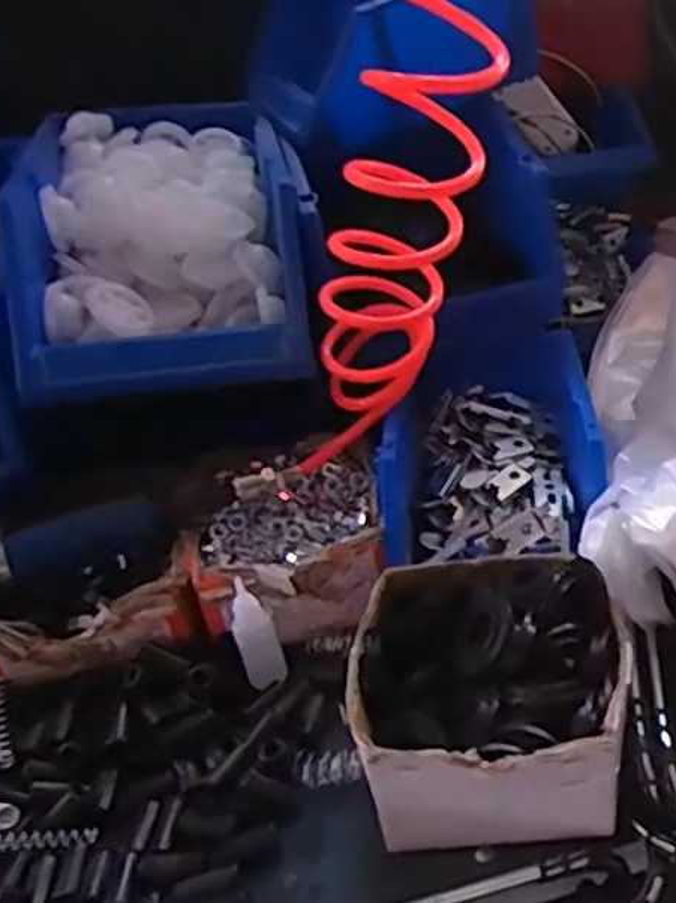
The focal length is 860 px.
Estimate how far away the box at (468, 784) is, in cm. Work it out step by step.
Endpoints: (488, 558), (488, 847)
Actual span ~ 16.1 cm
Span in pixels = 847 - 558 = 289 px
Distance from the camera = focal length * actual span / span in pixels = 860 * 16.1 / 289 = 47.9 cm
